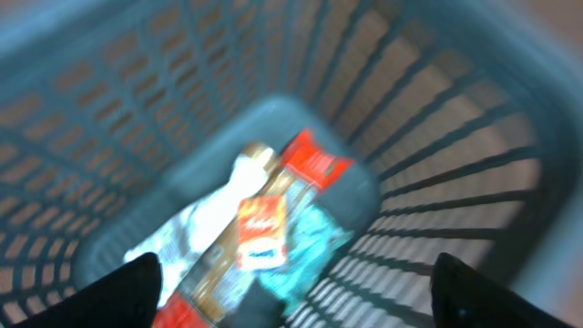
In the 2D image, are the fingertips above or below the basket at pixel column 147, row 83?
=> below
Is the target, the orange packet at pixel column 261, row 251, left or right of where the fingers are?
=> left
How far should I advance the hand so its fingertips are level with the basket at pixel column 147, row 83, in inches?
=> 6.8
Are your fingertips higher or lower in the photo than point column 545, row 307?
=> higher
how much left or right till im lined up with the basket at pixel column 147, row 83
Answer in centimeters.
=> left by 11.9
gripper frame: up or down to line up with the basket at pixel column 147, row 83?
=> up
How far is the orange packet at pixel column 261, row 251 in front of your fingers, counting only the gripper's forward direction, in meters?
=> 0.181
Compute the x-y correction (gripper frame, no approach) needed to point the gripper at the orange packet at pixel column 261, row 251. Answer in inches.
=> left by 1.4, down by 6.2
